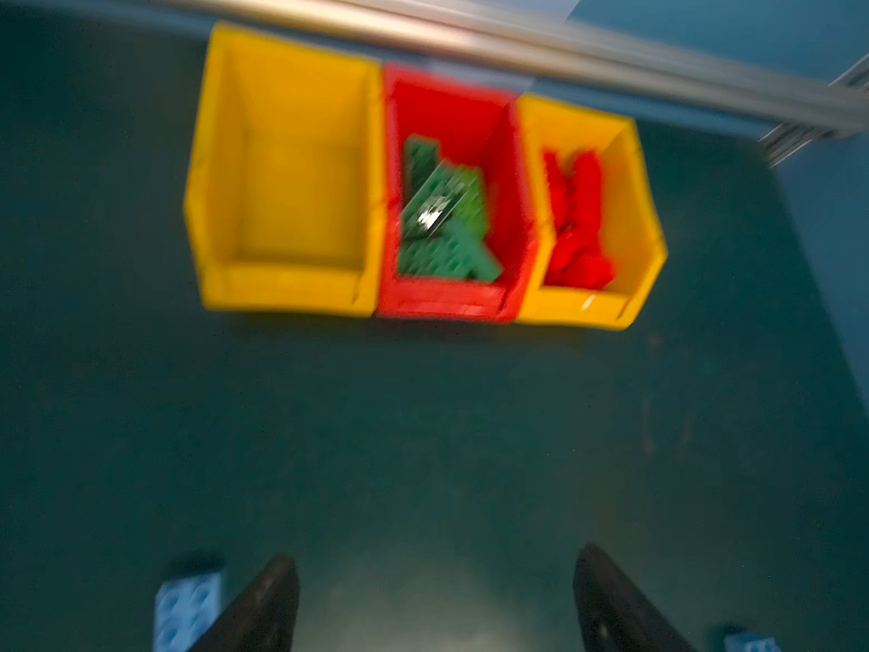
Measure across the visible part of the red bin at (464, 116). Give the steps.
True span ≈ 18.7 cm
Edge pixels: (455, 318), (463, 84)
Span in the image = sqrt((463 - 455)^2 + (318 - 84)^2) = 234 px
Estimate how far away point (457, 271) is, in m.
0.308
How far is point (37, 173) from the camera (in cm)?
28.3
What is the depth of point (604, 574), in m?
0.079
